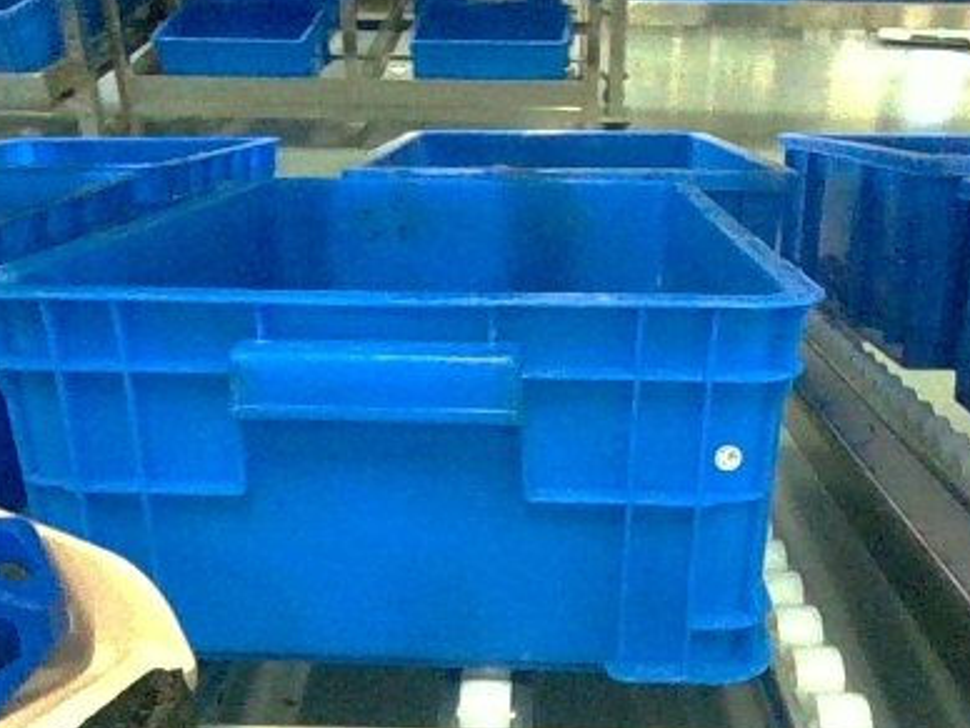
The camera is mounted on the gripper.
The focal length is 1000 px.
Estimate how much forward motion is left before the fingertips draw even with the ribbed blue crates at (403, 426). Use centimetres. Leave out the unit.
25.7

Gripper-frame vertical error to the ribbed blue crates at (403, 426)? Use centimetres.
down 10.0

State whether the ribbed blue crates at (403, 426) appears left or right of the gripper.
left

